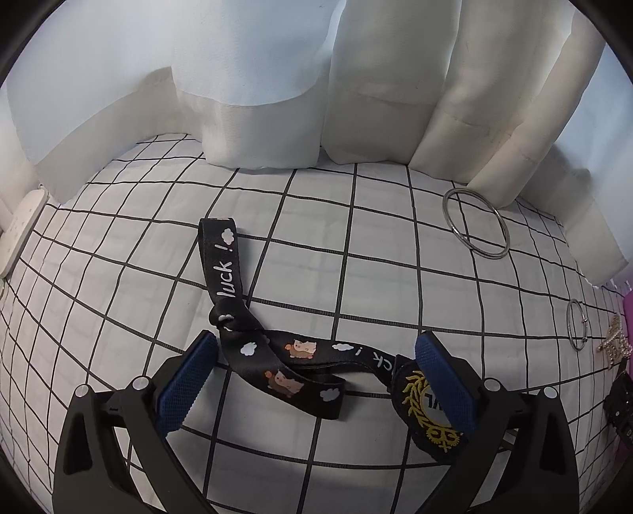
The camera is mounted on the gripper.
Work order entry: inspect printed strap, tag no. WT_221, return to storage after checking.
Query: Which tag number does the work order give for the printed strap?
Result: WT_221
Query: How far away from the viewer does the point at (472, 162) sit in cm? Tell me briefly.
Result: I'd estimate 16.6 centimeters.
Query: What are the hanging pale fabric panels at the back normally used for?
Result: Curtains are normally used to cover a window and block light or give privacy.
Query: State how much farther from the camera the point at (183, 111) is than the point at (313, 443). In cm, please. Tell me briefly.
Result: Looks like 9.1 centimeters.
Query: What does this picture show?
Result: A gripper with two blue-padded fingers is over a black printed strap on a white cloth with a black grid pattern, with silvery rings to the right and pale curtains behind.
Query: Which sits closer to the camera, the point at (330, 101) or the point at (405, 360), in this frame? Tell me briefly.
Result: That's the point at (405, 360).
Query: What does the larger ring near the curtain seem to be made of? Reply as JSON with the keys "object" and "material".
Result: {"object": "larger ring", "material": "metal"}
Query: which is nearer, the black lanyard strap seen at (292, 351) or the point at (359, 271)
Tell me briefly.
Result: The black lanyard strap seen at (292, 351), I think.
